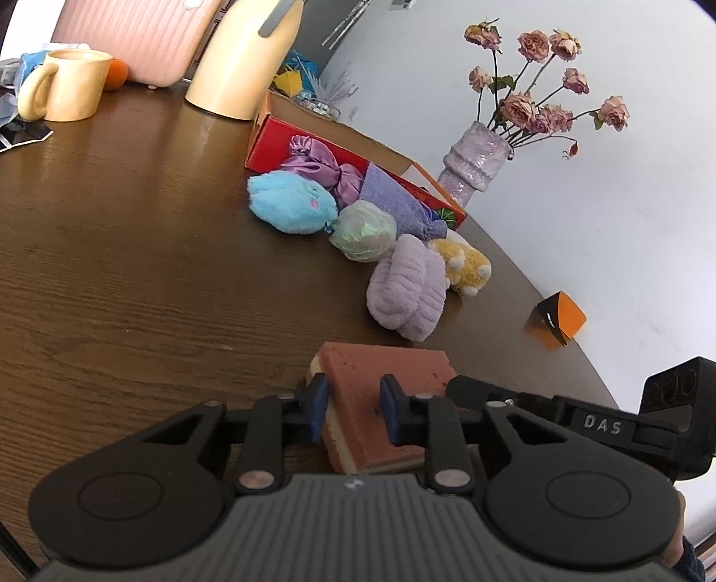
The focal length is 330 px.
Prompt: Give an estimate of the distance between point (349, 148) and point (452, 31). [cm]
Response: 130.1

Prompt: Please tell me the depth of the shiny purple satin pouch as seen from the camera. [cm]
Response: 33.3

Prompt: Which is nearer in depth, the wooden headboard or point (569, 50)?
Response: can't see any wooden headboard

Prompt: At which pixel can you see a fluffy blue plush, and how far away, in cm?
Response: (291, 204), 27.5 centimetres

